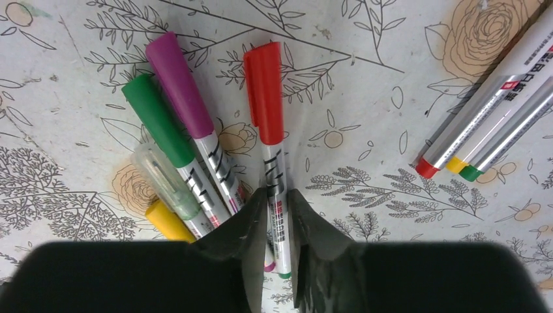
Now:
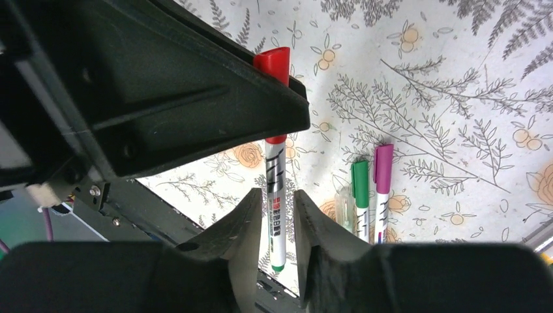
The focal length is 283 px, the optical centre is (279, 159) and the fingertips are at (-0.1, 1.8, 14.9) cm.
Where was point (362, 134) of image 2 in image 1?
[111, 13]
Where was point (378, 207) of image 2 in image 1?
[206, 159]
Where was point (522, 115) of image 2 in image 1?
out of view
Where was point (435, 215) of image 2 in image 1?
[301, 142]
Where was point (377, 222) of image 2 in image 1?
[219, 184]
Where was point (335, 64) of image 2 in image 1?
out of view
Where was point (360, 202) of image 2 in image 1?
[175, 157]
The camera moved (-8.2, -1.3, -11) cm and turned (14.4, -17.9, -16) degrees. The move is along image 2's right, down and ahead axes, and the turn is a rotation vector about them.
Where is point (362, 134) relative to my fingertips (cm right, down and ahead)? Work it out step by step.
Same point in image 1: (111, 13)
Lens distortion: small
With the camera's turn undone = (111, 13) rotated by (-14.4, 17.9, 16) degrees = (252, 82)
Disparity in x = 252 − 362 = -110 px
Pixels from centre = 252 − 279 = -27 px
Depth = (focal length × move right − pixels from centre × move ahead) ÷ disparity = (283 × (-8.2) − (-27) × (-11)) ÷ (-110) = (-2320.6 − 297) ÷ (-110) = -2617.6 ÷ (-110) = 23.8 cm
Right of the camera ≈ 7.1 cm
Down from the camera ≈ -2.2 cm
From the fingertips = (right, down, depth) − fingertips = (7.1, -2.2, 23.8) − (-0.1, 1.8, 14.9) = (7.2, -4.0, 8.9) cm
If I closed now, would that point be between the fingertips? no
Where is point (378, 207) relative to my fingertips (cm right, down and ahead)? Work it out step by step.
Same point in image 1: (206, 159)
Lens distortion: small
With the camera's turn undone = (206, 159) rotated by (-14.4, 17.9, 16) degrees = (287, 222)
Disparity in x = 287 − 378 = -91 px
Pixels from centre = 287 − 279 = 8 px
Depth = (focal length × move right − pixels from centre × move ahead) ÷ disparity = (283 × (-8.2) − 8 × (-11)) ÷ (-91) = (-2320.6 − (-88)) ÷ (-91) = -2232.6 ÷ (-91) = 24.5 cm
Right of the camera = (x − centre x) × depth ÷ focal length = (378 − 279) × 24.5 ÷ 283 = 8.6 cm
Down from the camera = (y − centre y) × depth ÷ focal length = (207 − 159) × 24.5 ÷ 283 = 4.2 cm
From the fingertips = (right, down, depth) − fingertips = (8.6, 4.2, 24.5) − (-0.1, 1.8, 14.9) = (8.7, 2.4, 9.6) cm
If I closed now, would that point be between the fingertips? no
